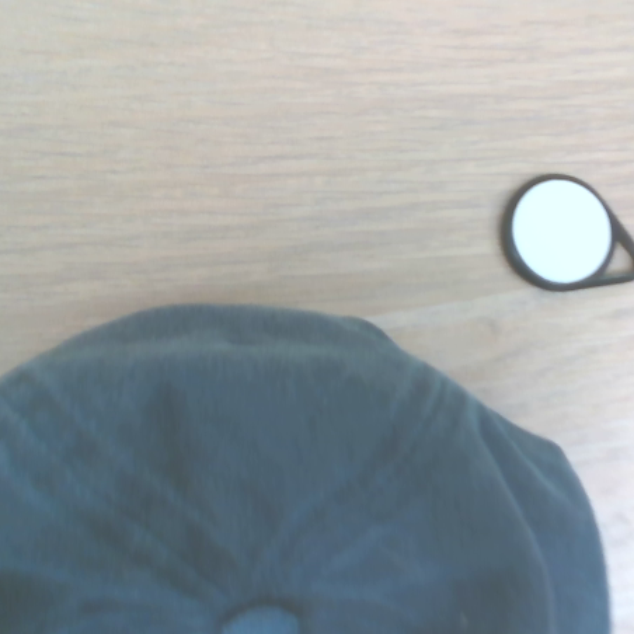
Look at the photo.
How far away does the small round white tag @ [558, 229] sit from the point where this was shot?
25cm.
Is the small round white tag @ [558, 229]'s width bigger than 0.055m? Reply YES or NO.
NO.
